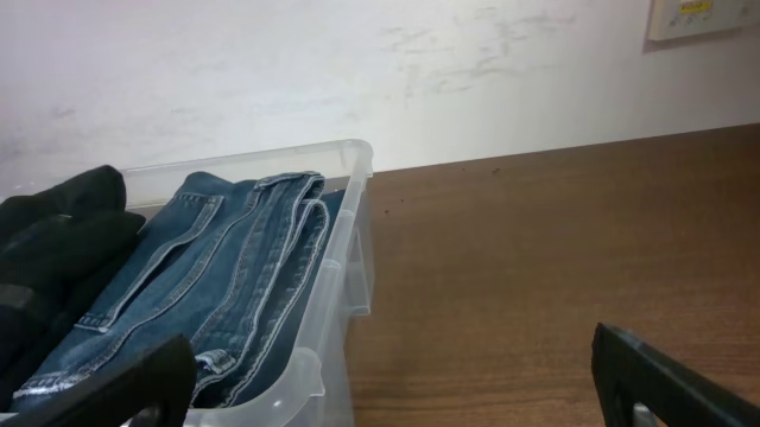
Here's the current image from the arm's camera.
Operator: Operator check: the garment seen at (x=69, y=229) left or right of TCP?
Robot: left
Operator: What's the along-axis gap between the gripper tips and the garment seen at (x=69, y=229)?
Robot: 18.3 cm
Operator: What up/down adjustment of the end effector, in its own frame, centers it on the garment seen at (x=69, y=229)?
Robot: down: 6.0 cm
